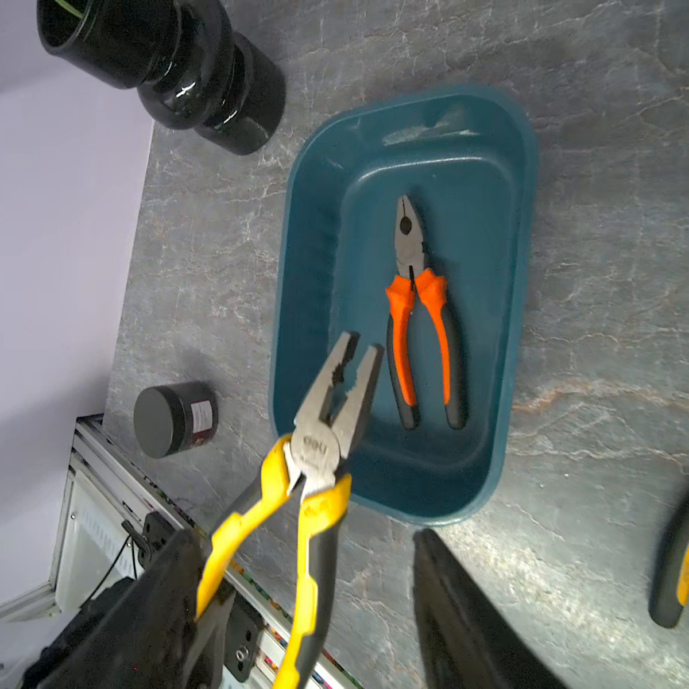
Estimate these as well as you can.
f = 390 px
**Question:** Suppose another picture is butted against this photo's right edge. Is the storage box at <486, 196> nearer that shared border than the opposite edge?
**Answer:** yes

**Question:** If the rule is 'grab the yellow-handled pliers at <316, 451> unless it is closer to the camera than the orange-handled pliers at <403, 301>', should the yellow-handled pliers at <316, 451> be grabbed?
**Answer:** no

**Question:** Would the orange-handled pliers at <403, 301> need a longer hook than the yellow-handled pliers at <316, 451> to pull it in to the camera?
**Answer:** yes

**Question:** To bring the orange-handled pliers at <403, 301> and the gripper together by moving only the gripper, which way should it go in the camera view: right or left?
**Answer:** right

